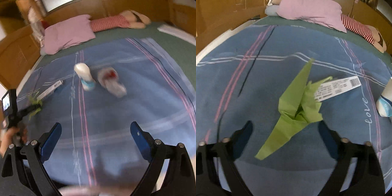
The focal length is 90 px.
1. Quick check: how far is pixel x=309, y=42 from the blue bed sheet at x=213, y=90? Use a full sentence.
The distance from pixel x=309, y=42 to the blue bed sheet at x=213, y=90 is 303 mm.
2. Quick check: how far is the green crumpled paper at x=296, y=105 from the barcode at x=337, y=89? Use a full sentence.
The distance from the green crumpled paper at x=296, y=105 to the barcode at x=337, y=89 is 75 mm.
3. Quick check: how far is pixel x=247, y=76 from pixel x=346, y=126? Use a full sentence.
The distance from pixel x=247, y=76 to pixel x=346, y=126 is 214 mm.
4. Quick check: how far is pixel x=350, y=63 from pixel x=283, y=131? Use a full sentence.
The distance from pixel x=350, y=63 to pixel x=283, y=131 is 278 mm.
